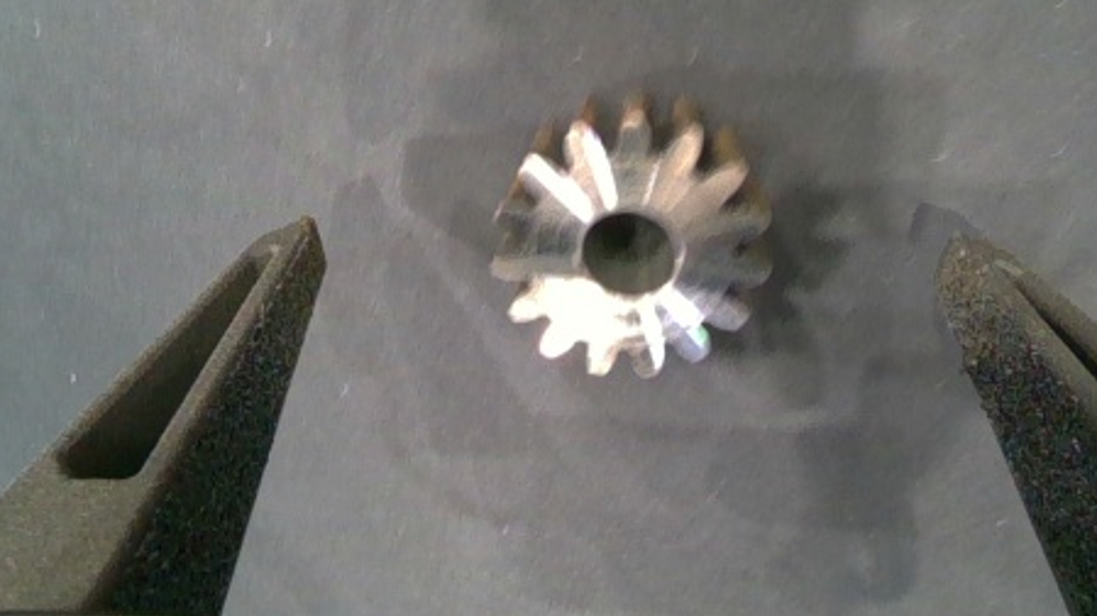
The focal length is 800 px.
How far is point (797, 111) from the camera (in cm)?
13.4
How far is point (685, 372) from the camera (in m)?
0.15
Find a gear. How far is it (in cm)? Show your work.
Position in the image: (631, 253)
Endpoints: (504, 237), (758, 237)
Span in the image = 758 - 504 = 254 px
Actual span ≈ 3.8 cm
Depth = focal length * actual span / span in the image = 800 * 3.8 / 254 = 12.0 cm
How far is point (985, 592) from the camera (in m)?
0.17
